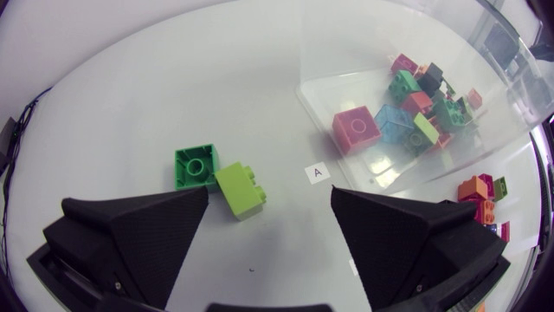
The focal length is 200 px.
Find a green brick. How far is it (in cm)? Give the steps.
Pixel: (245, 195)
Edge pixels: (226, 197), (255, 183)
Size in pixels = sqrt((255 - 226)^2 + (197 - 183)^2) = 32 px
Actual size ≈ 2.0 cm
Distance = focal length * actual size / size in pixels = 200 * 2.0 / 32 = 12.5 cm
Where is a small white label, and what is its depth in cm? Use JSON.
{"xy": [316, 172], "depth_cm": 15.7}
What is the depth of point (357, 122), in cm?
15.2
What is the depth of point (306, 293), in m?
0.110
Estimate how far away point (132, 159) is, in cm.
15.9
